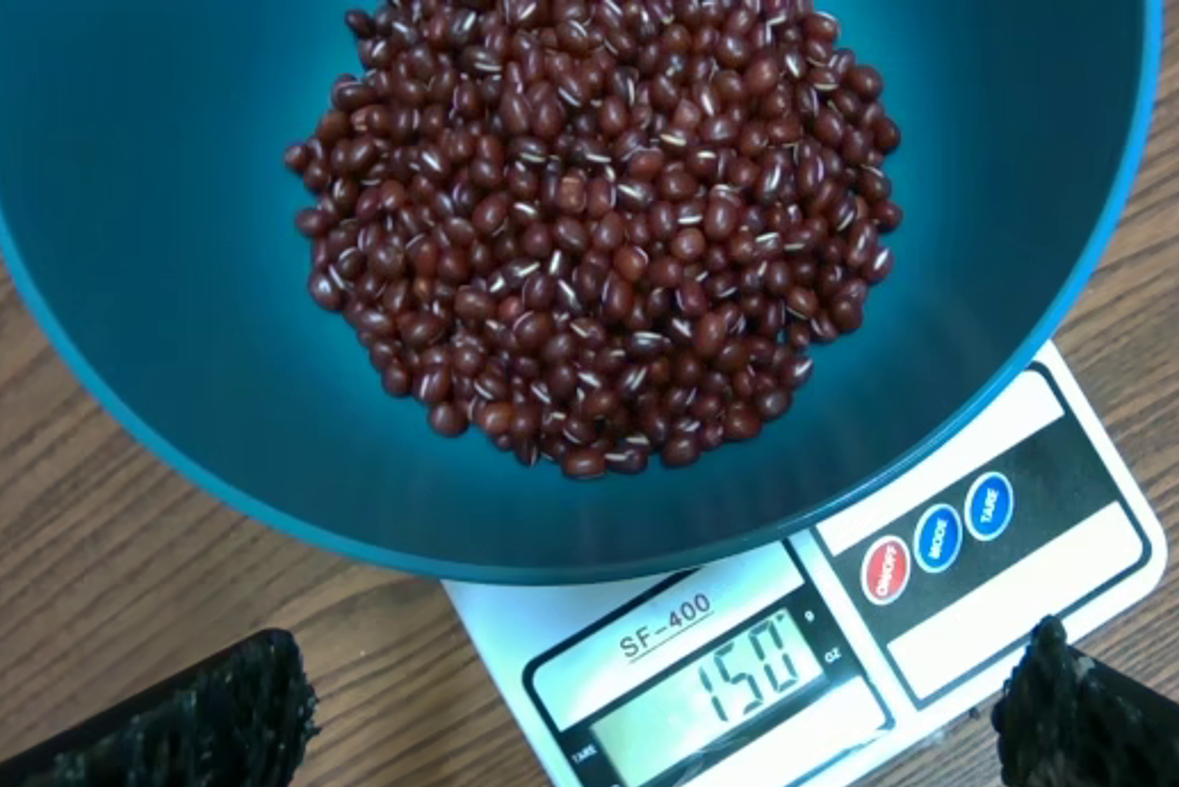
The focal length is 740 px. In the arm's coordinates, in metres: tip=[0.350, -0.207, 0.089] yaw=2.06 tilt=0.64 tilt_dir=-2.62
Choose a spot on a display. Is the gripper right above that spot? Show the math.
Display: at (751, 671)
Where the gripper would land: (674, 622)
Error right in the image ~ 0.017 m
Error up in the image ~ -0.010 m
Image right, in the arm's axes = (cos(yaw), sin(yaw)) = (cos(2.06), sin(2.06)) = (-0.470, 0.883)
Image up, in the arm's axes = (-sin(yaw), cos(yaw)) = (-0.883, -0.470)
Move = error right * image right + error up * image up = 0.017 * (-0.470, 0.883) + (-0.010) * (-0.883, -0.470) = (0.001, 0.020) m
Goal = tip + move = (0.350, -0.207) + (0.001, 0.020) = (0.351, -0.187) m
Length of the move = sqrt(0.001**2 + 0.020**2) = 0.02002 m
Lined up (within 0.02 m)? 0.02002 >= 0.02, so no
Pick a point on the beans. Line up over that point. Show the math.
Beans: at (600, 229)
Where the gripper would land: (674, 622)
Error right in the image ~ -0.014 m
Error up in the image ~ 0.076 m
Image right, in the arm's axes = (cos(yaw), sin(yaw)) = (cos(2.06), sin(2.06)) = (-0.470, 0.883)
Image up, in the arm's axes = (-sin(yaw), cos(yaw)) = (-0.883, -0.470)
Move = error right * image right + error up * image up = -0.014 * (-0.470, 0.883) + 0.076 * (-0.883, -0.470) = (-0.061, -0.048) m
Goal = tip + move = (0.350, -0.207) + (-0.061, -0.048) = (0.289, -0.255) m
Length of the move = sqrt((-0.061)**2 + (-0.048)**2) = 0.078 m
Lined up before moving (within 0.02 m)? 0.078 >= 0.02, so no
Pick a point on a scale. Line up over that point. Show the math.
Scale: at (1011, 596)
Where the gripper would land: (674, 622)
Error right in the image ~ 0.078 m
Error up in the image ~ 0.006 m
Image right, in the arm's axes = (cos(yaw), sin(yaw)) = (cos(2.06), sin(2.06)) = (-0.470, 0.883)
Image up, in the arm's axes = (-sin(yaw), cos(yaw)) = (-0.883, -0.470)
Move = error right * image right + error up * image up = 0.078 * (-0.470, 0.883) + 0.006 * (-0.883, -0.470) = (-0.042, 0.066) m
Goal = tip + move = (0.350, -0.207) + (-0.042, 0.066) = (0.308, -0.141) m
Length of the move = sqrt((-0.042)**2 + 0.066**2) = 0.078 m
Lined up before moving (within 0.02 m)? 0.078 >= 0.02, so no
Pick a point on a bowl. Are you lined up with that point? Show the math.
Bowl: at (144, 343)
Where the gripper would land: (674, 622)
Error right in the image ~ -0.076 m
Error up in the image ~ 0.045 m
Image right, in the arm's axes = (cos(yaw), sin(yaw)) = (cos(2.06), sin(2.06)) = (-0.470, 0.883)
Image up, in the arm's axes = (-sin(yaw), cos(yaw)) = (-0.883, -0.470)
Move = error right * image right + error up * image up = -0.076 * (-0.470, 0.883) + 0.045 * (-0.883, -0.470) = (-0.004, -0.088) m
Goal = tip + move = (0.350, -0.207) + (-0.004, -0.088) = (0.346, -0.295) m
Length of the move = sqrt((-0.004)**2 + (-0.088)**2) = 0.088 m
Lined up (within 0.02 m)? 0.088 >= 0.02, so no
